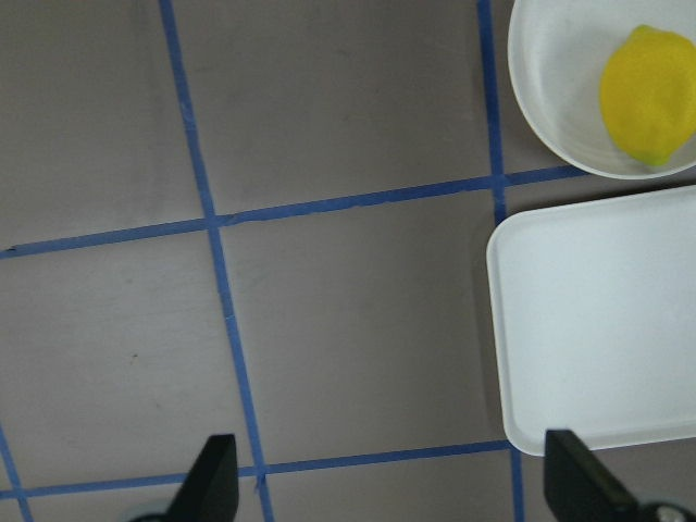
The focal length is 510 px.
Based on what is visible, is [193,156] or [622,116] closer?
[622,116]

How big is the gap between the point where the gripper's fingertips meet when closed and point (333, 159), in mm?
286

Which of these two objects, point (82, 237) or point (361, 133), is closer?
point (361, 133)

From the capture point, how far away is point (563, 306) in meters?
0.43

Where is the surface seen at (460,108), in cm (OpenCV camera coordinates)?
(8.6, -12.0, 39.5)

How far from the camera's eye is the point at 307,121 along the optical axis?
40.2cm

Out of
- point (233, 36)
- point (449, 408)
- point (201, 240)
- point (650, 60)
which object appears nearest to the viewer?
point (650, 60)

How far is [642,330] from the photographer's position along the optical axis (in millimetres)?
431

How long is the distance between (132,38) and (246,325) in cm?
24.9

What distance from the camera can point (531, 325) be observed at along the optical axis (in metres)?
0.43

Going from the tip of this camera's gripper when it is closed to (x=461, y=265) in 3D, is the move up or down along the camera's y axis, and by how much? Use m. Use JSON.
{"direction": "up", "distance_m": 0.054}

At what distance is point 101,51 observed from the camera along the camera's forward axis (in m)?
0.40

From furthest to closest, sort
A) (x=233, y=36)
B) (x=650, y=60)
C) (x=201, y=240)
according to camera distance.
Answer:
(x=201, y=240) → (x=233, y=36) → (x=650, y=60)

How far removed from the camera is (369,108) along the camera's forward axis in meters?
0.40

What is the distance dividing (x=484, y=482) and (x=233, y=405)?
0.808 ft

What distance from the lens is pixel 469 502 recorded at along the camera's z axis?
48.2 centimetres

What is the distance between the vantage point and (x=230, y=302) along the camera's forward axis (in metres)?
0.44

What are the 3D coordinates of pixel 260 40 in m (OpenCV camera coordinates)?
(-0.069, -0.169, 0.388)

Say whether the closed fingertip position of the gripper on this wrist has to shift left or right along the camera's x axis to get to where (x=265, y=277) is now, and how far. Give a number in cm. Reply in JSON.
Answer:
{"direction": "left", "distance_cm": 8.4}

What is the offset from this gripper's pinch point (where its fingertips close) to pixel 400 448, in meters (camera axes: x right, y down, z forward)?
(0.035, 0.117, 0.311)

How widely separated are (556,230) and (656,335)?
131 mm

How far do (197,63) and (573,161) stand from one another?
296 mm

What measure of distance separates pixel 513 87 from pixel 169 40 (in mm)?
263

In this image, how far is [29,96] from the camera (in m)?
0.41

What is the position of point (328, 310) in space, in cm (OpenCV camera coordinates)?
(-1.9, 4.3, 44.0)

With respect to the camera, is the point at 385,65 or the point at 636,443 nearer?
the point at 385,65

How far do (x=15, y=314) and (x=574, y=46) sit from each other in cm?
51.9
